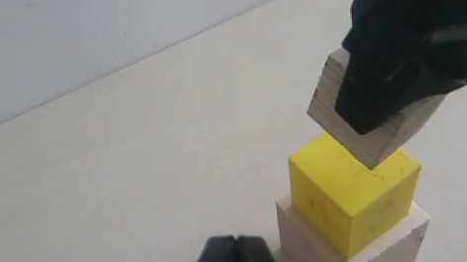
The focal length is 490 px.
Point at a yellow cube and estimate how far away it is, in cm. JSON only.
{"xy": [352, 202], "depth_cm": 29.6}
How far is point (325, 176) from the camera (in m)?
0.310
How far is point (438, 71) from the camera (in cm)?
18.9
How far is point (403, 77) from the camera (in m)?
0.198
